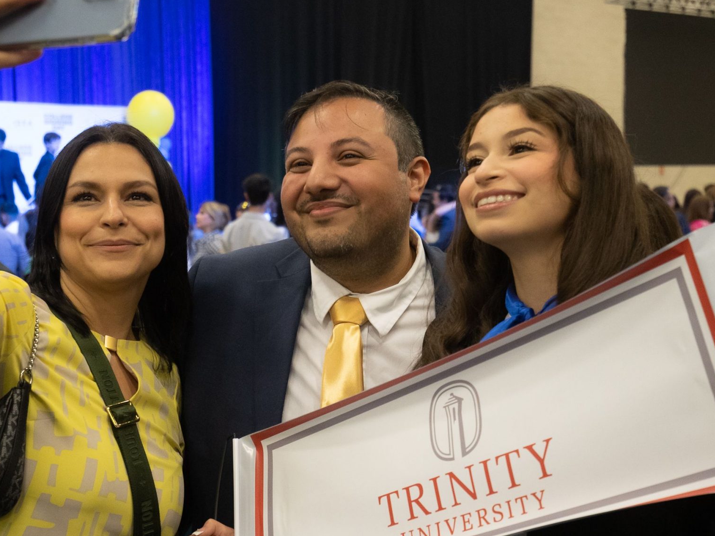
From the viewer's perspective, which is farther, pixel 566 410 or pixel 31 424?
pixel 31 424

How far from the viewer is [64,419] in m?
1.40

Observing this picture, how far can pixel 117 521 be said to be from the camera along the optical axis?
4.63 feet

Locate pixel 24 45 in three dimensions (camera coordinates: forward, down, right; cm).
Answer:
(89, -24, -36)

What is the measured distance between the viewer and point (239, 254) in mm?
2011

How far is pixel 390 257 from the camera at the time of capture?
1.89 metres

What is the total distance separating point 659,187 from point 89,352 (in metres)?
10.4

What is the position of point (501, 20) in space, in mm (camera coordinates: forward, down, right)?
(13073, -3837, 2215)

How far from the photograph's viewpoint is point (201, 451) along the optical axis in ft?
5.53

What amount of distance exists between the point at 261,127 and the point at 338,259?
31.7 ft

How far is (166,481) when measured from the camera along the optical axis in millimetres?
1521

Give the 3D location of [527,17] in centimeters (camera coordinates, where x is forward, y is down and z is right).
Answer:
(1335, -396, 267)

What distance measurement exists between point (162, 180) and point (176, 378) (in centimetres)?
42

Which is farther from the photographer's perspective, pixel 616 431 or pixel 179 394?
pixel 179 394

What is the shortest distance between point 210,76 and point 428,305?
32.2 feet

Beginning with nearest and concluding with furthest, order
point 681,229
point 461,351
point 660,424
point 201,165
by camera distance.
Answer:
point 660,424 < point 461,351 < point 681,229 < point 201,165

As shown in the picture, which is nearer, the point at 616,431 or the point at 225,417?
the point at 616,431

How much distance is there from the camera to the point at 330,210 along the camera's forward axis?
1.83 metres

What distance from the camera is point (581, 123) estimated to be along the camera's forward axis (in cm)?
137

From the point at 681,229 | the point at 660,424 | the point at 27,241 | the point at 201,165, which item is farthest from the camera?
the point at 201,165

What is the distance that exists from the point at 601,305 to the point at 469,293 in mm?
493

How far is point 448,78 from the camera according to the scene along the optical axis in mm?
12779

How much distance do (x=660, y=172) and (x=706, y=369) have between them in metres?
15.3
